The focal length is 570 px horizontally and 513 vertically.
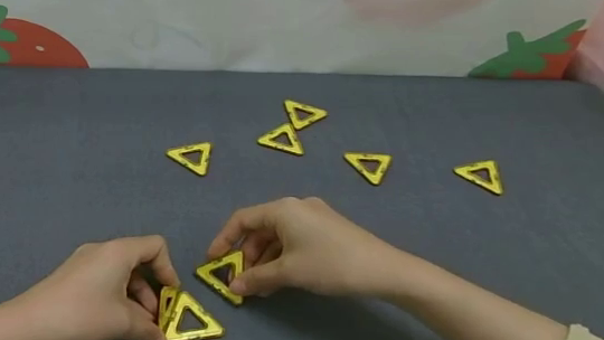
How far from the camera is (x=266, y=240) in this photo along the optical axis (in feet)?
1.493

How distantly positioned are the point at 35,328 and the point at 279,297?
0.194 metres

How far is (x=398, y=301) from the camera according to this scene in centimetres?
39.8

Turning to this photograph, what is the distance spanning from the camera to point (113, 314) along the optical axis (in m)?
0.358

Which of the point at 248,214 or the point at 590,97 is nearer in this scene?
the point at 248,214

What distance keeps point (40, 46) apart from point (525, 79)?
1.859 feet

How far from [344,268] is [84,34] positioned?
37.8cm

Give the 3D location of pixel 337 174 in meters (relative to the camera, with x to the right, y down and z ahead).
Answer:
(0.032, 0.004, 0.575)

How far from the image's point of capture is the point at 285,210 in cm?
41.8

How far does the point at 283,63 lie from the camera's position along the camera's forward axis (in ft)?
2.148

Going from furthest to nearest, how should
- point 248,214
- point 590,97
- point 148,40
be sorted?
1. point 590,97
2. point 148,40
3. point 248,214

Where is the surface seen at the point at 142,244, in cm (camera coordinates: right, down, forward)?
(-11.2, 6.0, 40.4)

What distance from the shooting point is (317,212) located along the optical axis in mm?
419

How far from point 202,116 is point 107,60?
0.130 m

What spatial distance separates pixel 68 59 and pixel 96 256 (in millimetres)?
315

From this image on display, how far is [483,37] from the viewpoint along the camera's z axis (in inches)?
26.34

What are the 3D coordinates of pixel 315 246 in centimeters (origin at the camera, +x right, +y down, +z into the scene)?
(0.8, 5.7, 40.8)

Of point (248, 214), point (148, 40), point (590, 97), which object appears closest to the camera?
point (248, 214)

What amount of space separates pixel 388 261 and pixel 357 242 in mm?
23

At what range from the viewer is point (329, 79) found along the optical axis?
26.48 inches

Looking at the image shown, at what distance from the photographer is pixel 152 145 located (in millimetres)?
547
